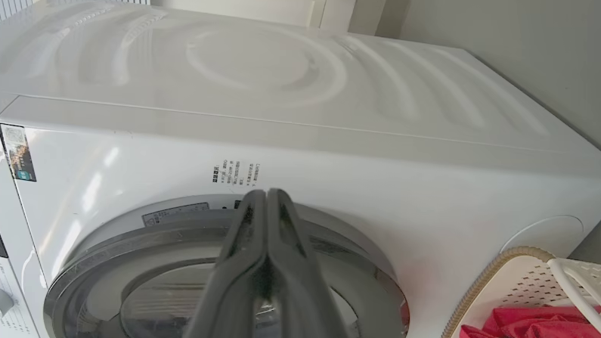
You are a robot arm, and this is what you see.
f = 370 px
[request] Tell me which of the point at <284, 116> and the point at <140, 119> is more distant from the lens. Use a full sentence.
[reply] Between the point at <284, 116> and the point at <140, 119>, the greater distance from the camera belongs to the point at <284, 116>.
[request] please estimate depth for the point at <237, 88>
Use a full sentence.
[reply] In camera coordinates, the point at <237, 88> has a depth of 0.498 m.
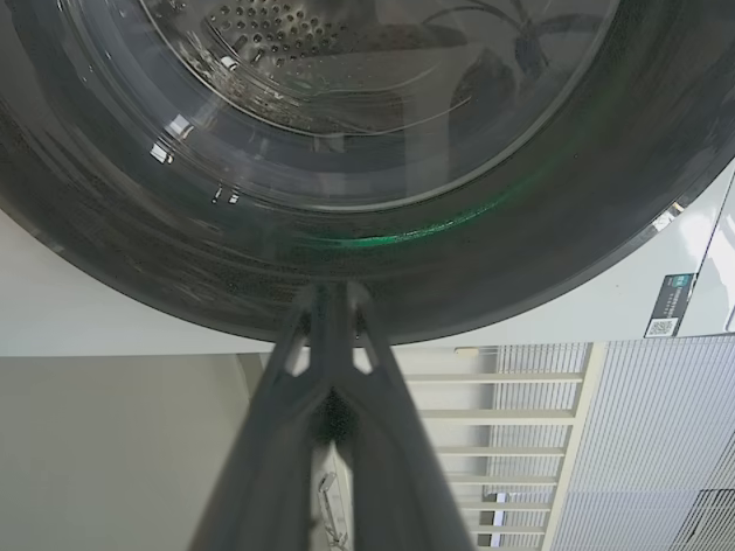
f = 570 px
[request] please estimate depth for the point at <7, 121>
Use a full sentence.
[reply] In camera coordinates, the point at <7, 121> has a depth of 0.323 m.
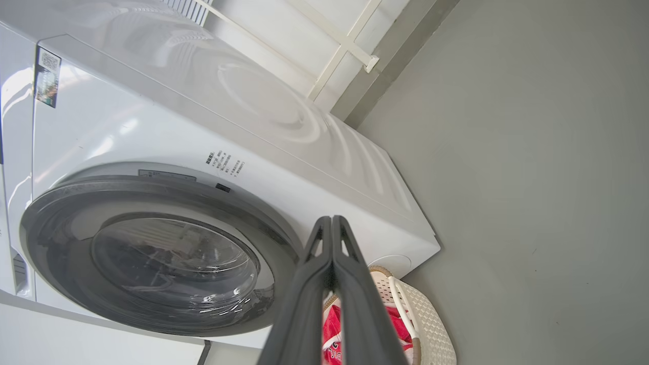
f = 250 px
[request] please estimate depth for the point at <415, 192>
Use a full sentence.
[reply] In camera coordinates, the point at <415, 192> has a depth of 0.748 m.
